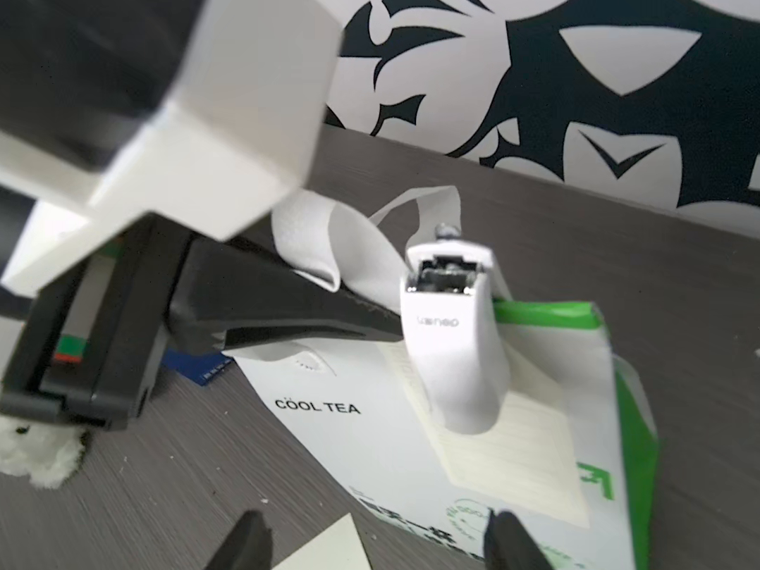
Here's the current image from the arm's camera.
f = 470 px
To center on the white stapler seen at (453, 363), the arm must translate right.
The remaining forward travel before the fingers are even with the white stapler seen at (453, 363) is 0.04 metres.
